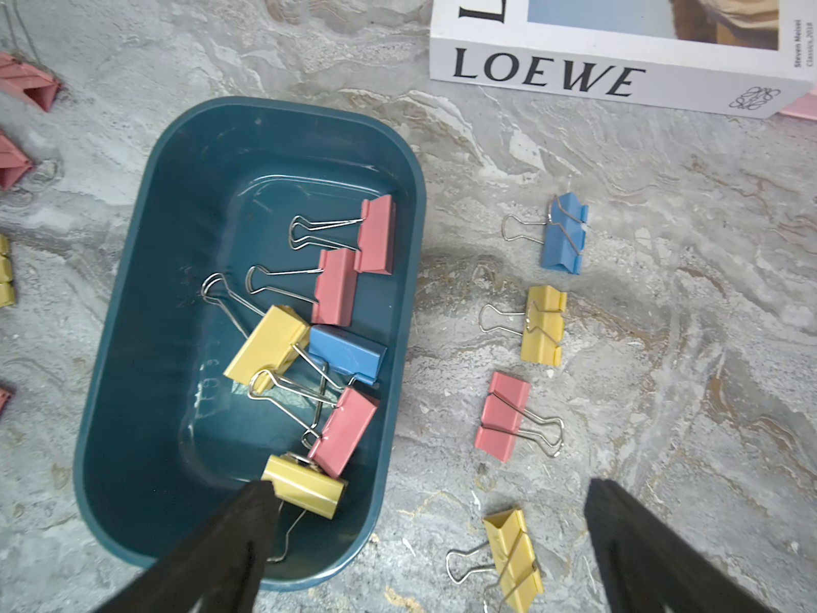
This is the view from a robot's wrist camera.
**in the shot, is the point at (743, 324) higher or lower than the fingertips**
higher

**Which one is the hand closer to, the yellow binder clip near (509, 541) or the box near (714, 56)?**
yellow binder clip

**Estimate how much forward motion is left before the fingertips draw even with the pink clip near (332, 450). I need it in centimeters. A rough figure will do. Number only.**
10

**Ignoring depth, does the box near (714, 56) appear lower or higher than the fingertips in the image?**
higher

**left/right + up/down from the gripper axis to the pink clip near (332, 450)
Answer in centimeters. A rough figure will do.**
left: 7, then down: 9

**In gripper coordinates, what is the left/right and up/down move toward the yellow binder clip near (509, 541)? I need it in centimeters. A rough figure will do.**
right: 5, then down: 14

